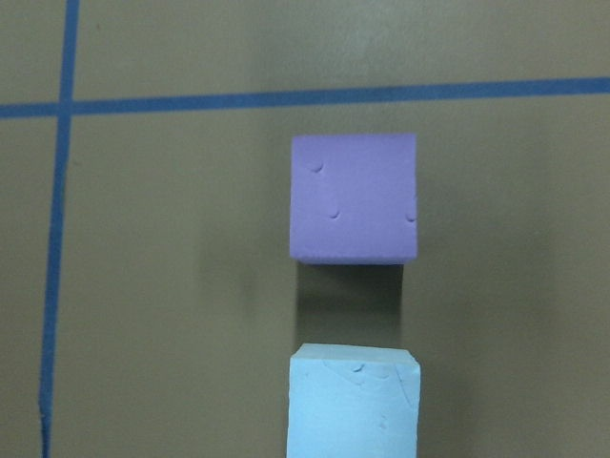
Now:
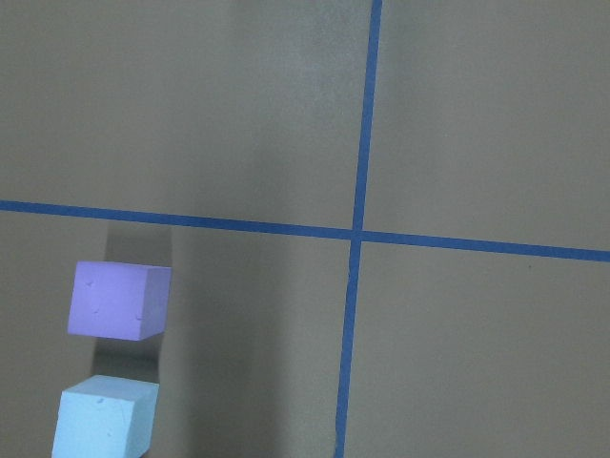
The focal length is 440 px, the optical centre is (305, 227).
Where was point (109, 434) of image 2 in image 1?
[383, 427]
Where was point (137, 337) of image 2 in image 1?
[413, 252]
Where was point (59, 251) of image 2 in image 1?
[227, 161]
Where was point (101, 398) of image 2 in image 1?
[360, 363]
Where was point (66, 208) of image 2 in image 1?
[230, 98]
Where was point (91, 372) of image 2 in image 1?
[296, 341]
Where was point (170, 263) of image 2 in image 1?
hidden
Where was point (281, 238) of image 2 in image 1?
[578, 100]
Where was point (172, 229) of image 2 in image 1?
[397, 108]
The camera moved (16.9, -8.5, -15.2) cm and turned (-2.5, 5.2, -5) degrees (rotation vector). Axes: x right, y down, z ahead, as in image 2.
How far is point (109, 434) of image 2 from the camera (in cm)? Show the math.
In image 1: (383, 427)
Lens distortion: small
Corrected for the turn = (383, 427) rotated by (2.5, -5.2, 5) degrees = (325, 407)
Disparity in x = 325 − 109 = 216 px
Pixels from centre = 325 − 305 = 20 px
Depth = (focal length × move right − pixels from centre × move ahead) / disparity = (440 × 16.9 − 20 × (-15.2)) / 216 = (7436 − (-304)) / 216 = 7740 / 216 = 35.8 cm
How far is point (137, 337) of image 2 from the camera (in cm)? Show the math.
In image 1: (413, 252)
Lens distortion: small
Corrected for the turn = (413, 252) rotated by (2.5, -5.2, 5) degrees = (370, 240)
Disparity in x = 370 − 137 = 233 px
Pixels from centre = 370 − 305 = 65 px
Depth = (focal length × move right − pixels from centre × move ahead) / disparity = (440 × 16.9 − 65 × (-15.2)) / 233 = (7436 − (-988)) / 233 = 8424 / 233 = 36.2 cm
